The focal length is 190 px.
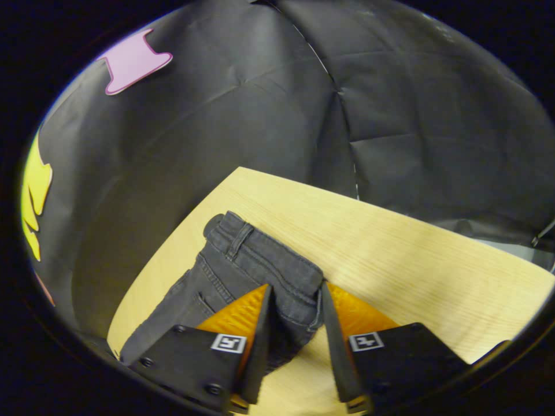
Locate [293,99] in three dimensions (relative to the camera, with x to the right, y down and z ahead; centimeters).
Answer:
(3.9, -33.9, 44.4)

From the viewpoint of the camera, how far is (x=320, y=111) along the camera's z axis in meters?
0.508

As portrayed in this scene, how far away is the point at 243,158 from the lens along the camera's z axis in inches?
17.64

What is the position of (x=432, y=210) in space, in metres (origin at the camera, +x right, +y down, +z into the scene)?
(0.627, -0.011, 0.588)

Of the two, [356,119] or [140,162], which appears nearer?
[140,162]

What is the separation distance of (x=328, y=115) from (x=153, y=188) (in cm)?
53.6

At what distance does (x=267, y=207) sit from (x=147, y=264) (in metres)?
0.334

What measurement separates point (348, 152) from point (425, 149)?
0.275m

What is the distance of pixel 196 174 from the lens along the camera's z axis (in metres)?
0.393

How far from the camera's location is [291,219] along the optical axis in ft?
0.786

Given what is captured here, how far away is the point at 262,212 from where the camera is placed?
10.90 inches

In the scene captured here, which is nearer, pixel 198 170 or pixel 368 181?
pixel 198 170

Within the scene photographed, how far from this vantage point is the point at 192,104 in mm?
312

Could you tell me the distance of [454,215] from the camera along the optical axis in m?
0.526

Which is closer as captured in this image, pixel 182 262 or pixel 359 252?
pixel 359 252

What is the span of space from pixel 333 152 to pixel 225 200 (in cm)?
42.7

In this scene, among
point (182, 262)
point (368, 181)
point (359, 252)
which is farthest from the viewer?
point (368, 181)

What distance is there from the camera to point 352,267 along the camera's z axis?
0.154 m

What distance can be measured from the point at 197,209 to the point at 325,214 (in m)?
0.276

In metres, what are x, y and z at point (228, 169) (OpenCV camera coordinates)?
(-0.118, -0.107, 0.437)

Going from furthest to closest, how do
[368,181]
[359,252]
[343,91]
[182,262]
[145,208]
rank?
[368,181]
[343,91]
[145,208]
[182,262]
[359,252]

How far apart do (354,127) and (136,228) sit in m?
0.690

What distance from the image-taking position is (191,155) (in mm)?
364
